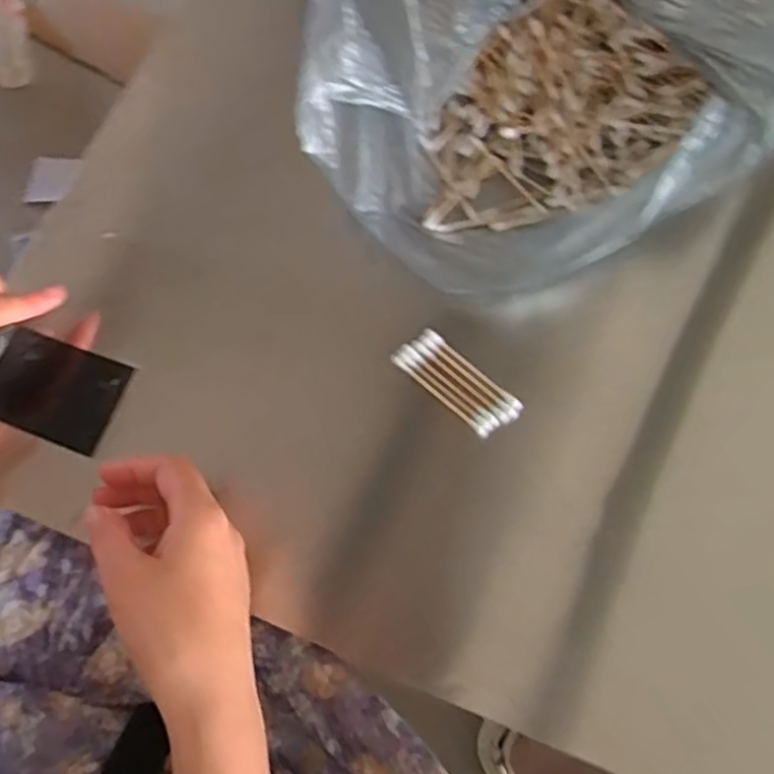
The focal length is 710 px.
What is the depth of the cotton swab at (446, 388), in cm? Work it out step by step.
Edge pixels: (403, 344), (500, 426)
True size ≈ 7.7 cm
Size in the image = sqrt((500 - 403)^2 + (426 - 344)^2) = 127 px
Depth = focal length * true size / size in the image = 710 * 7.7 / 127 = 43.0 cm
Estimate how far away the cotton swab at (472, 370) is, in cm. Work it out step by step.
Edge pixels: (424, 330), (521, 410)
True size ≈ 7.7 cm
Size in the image = sqrt((521 - 424)^2 + (410 - 330)^2) = 126 px
Depth = focal length * true size / size in the image = 710 * 7.7 / 126 = 43.4 cm
